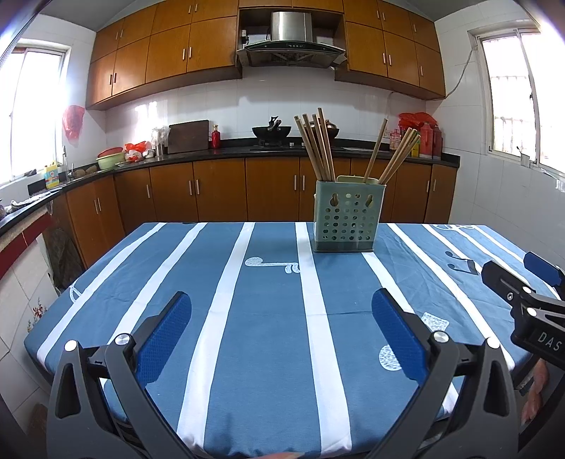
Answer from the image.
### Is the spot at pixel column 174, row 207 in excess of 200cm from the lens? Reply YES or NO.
NO

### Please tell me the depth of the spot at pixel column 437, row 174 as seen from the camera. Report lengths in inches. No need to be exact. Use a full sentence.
The spot at pixel column 437, row 174 lies at roughly 60in from the camera.

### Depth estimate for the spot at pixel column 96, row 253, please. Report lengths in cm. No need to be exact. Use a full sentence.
The spot at pixel column 96, row 253 is at a depth of 115cm.

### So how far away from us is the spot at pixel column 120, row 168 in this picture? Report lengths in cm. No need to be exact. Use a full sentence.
The spot at pixel column 120, row 168 has a depth from the camera of 135cm.

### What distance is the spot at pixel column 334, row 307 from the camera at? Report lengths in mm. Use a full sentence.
The estimated depth of the spot at pixel column 334, row 307 from the camera is 283mm.

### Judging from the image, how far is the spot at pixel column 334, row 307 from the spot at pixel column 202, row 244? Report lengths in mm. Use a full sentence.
A straight line from the spot at pixel column 334, row 307 to the spot at pixel column 202, row 244 would be 306mm long.

